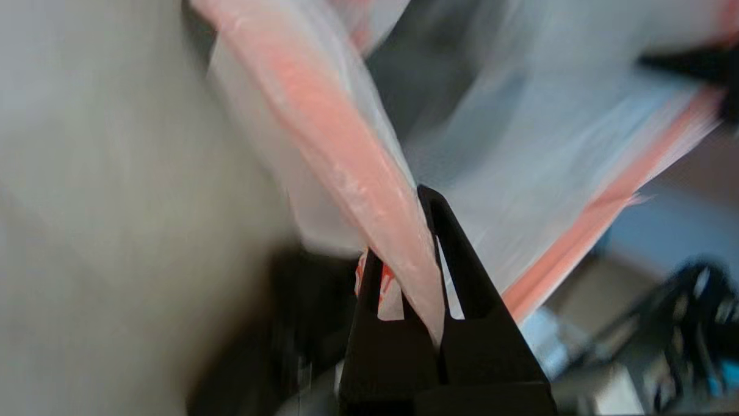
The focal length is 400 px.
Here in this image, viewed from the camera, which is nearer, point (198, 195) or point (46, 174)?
point (46, 174)

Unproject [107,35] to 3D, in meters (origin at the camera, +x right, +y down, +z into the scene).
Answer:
(-0.246, -0.162, 0.378)

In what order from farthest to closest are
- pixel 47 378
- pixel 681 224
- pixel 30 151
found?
pixel 681 224
pixel 47 378
pixel 30 151

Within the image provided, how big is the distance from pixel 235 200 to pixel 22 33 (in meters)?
0.250

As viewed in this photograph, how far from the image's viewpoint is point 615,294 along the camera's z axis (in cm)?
103.9

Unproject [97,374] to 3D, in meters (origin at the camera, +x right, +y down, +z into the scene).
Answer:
(-0.351, 0.215, 0.511)

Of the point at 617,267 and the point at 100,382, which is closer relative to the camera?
the point at 100,382

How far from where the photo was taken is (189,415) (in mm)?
582

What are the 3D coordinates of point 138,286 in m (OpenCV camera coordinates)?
(-0.287, 0.098, 0.493)

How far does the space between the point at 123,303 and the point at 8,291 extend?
0.353 feet

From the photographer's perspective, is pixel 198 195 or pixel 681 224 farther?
pixel 681 224

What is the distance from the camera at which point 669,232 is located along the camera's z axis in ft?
3.363

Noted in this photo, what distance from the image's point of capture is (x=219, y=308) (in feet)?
1.867

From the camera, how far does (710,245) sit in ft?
3.112

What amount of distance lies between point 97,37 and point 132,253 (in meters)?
0.235

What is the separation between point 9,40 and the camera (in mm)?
346

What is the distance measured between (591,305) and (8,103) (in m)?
1.204

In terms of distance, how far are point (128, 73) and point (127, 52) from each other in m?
0.020

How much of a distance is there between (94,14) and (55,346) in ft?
1.228

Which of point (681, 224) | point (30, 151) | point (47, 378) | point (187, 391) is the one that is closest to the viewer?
point (30, 151)

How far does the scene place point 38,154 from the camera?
0.387 m

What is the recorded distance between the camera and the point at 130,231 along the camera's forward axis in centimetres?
46.2

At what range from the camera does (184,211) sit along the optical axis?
0.486 metres
